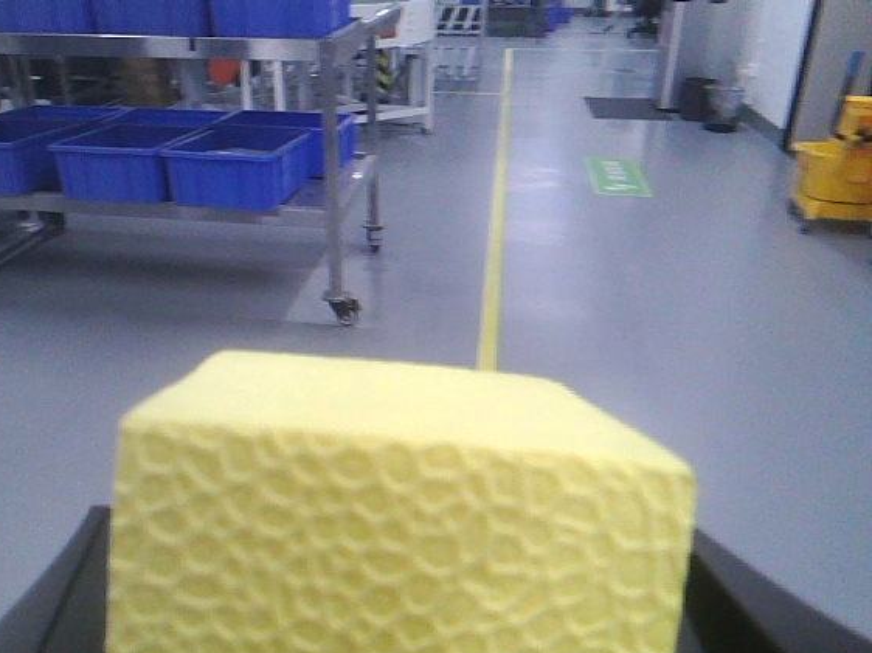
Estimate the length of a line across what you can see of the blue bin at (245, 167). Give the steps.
True span ~ 45.3 cm
Edge pixels: (167, 165), (305, 170)
Apparent span = sqrt((305 - 167)**2 + (170 - 165)**2) = 138 px
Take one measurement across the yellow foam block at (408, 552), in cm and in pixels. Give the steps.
True span ~ 5.7 cm
Edge pixels: (112, 546), (686, 558)
Apparent span = sqrt((686 - 112)**2 + (558 - 546)**2) = 574 px
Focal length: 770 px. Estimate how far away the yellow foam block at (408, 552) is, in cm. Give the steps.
Depth = focal length * true span / apparent span = 770 * 5.7 / 574 = 7.6 cm
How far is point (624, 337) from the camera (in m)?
2.347
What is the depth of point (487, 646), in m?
0.074
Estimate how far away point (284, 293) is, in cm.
264.0
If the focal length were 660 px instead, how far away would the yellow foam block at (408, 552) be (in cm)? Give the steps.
Depth = focal length * true span / apparent span = 660 * 5.7 / 574 = 6.6 cm
